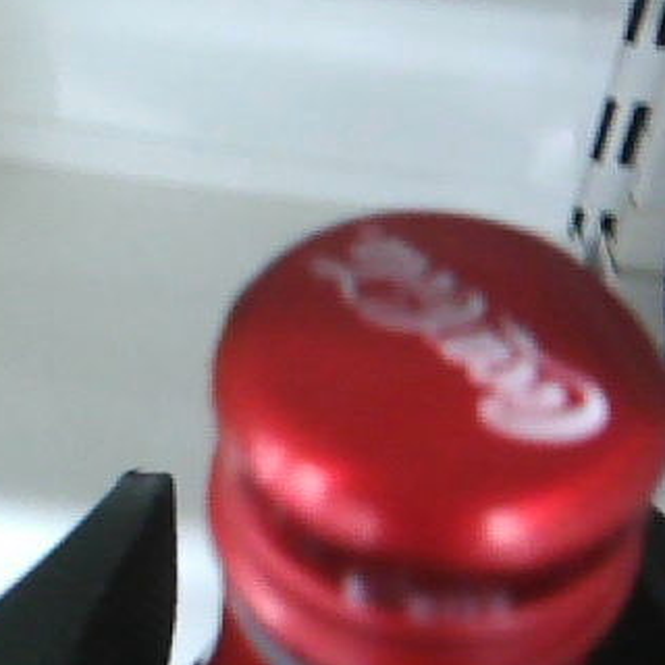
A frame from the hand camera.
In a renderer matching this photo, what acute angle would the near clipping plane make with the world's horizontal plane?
Approximately 51 deg
